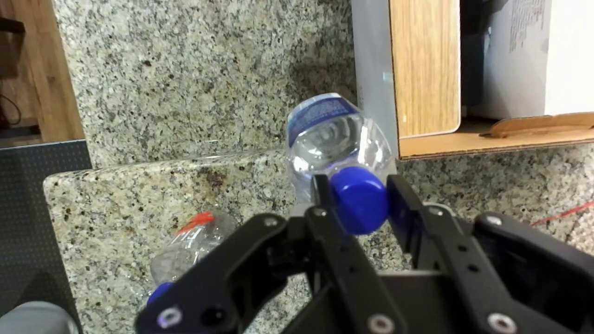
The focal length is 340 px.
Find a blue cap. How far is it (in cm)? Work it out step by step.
Location: (359, 200)
Edges: (352, 166), (370, 233)
Span in the image = √((370 - 352)² + (233 - 166)²) = 69 px
True span ≈ 3.2 cm
Distance = focal length · true span / span in the image = 340 · 3.2 / 69 = 15.8 cm
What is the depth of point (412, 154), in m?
0.307
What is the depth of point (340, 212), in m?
0.154
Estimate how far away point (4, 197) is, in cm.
145.2
